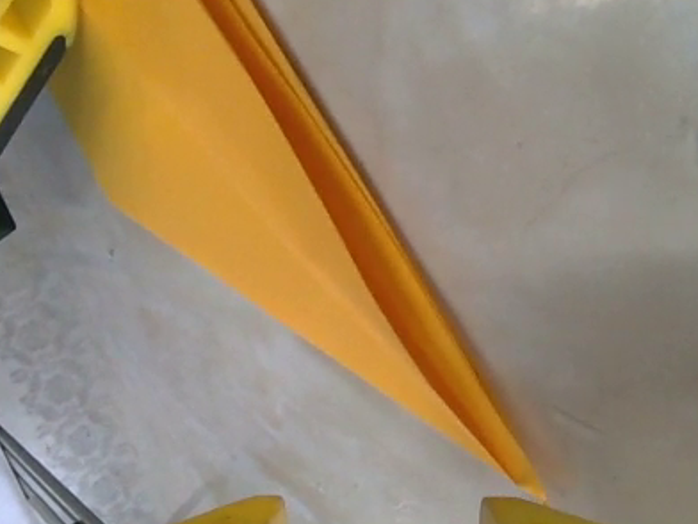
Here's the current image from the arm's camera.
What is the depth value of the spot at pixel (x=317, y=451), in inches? 6.1 in
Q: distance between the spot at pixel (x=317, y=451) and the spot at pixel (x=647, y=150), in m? 0.108 m
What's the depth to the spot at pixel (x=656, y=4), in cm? 6.3 cm
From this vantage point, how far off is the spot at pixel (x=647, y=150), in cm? 6.9 cm
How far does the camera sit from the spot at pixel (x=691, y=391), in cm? 7.7 cm
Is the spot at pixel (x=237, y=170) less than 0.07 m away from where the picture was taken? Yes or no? no
